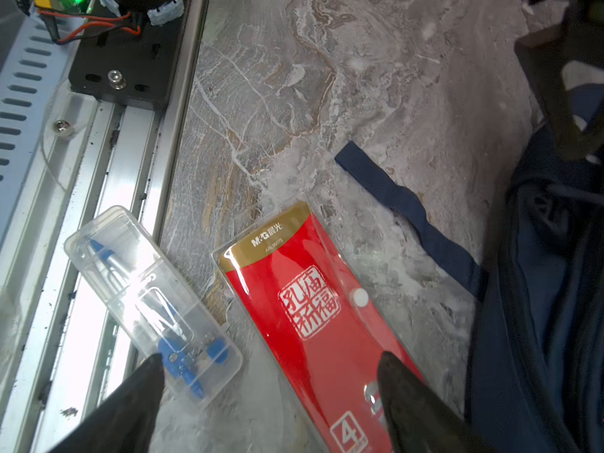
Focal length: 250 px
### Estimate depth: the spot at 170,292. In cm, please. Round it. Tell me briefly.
The spot at 170,292 appears at a camera distance of 16 cm.

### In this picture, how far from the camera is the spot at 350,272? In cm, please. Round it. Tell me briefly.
Measured from the camera, the spot at 350,272 is 20 cm away.

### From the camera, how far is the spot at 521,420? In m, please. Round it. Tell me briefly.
The estimated depth of the spot at 521,420 from the camera is 0.17 m.

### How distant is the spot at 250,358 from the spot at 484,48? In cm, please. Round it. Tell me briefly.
The 3D distance between the spot at 484,48 and the spot at 250,358 comes to 40 cm.

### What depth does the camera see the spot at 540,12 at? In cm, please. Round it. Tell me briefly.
The distance between the lens and the spot at 540,12 is 38 cm.

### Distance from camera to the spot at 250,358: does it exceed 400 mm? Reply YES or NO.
NO

